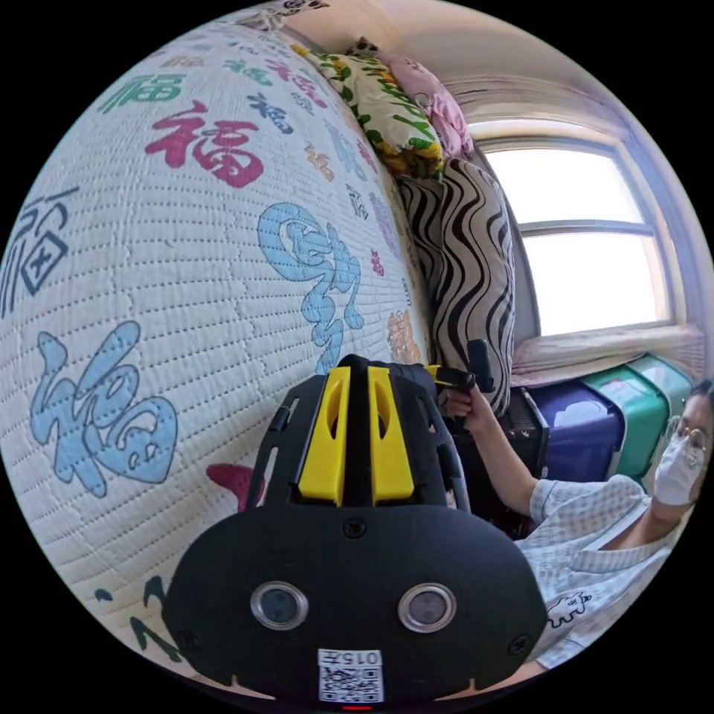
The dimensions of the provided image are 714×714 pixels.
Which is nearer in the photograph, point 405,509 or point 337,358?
point 405,509

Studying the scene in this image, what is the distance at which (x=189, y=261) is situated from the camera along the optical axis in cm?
7.8

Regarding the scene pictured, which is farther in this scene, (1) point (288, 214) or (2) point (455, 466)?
(1) point (288, 214)

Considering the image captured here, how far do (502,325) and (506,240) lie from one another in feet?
0.986

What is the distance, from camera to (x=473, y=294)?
486 mm

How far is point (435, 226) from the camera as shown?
2.104ft

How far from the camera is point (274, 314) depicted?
130mm

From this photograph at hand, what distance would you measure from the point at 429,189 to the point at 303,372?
2.926ft

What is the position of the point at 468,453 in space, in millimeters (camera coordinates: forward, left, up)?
(516, -311, -253)

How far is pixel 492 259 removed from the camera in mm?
486

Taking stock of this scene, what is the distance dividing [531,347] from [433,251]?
597mm

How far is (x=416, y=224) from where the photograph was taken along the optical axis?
0.664m

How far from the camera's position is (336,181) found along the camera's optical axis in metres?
0.217

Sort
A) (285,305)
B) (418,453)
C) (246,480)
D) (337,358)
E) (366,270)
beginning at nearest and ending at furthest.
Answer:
(418,453) → (246,480) → (285,305) → (337,358) → (366,270)

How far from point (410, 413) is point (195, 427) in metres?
0.101

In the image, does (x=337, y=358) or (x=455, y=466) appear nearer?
(x=455, y=466)

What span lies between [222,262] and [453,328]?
0.532 m

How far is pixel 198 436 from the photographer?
7.9 cm

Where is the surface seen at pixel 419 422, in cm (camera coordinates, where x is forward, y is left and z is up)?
(8.3, -2.5, -2.5)

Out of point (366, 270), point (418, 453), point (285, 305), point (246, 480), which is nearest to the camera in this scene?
point (418, 453)

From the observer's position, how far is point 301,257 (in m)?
0.154

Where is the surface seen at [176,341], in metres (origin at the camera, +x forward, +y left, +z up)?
(0.075, 0.085, 0.010)

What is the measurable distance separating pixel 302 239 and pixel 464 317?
469mm
